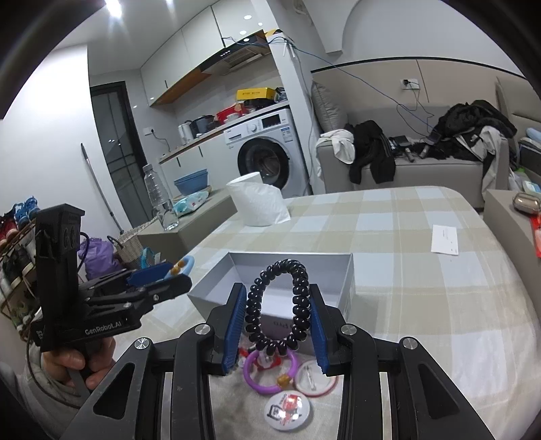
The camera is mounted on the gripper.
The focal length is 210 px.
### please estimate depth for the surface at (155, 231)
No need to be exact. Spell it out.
sixty-six centimetres

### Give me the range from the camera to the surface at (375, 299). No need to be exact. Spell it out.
twenty-three centimetres

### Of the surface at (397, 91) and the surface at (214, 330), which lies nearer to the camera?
the surface at (214, 330)

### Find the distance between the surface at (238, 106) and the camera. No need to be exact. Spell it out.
one hundred eighty-three centimetres

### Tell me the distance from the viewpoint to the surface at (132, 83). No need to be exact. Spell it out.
one hundred sixty centimetres

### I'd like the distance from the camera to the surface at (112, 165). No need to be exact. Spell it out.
one hundred sixty-seven centimetres

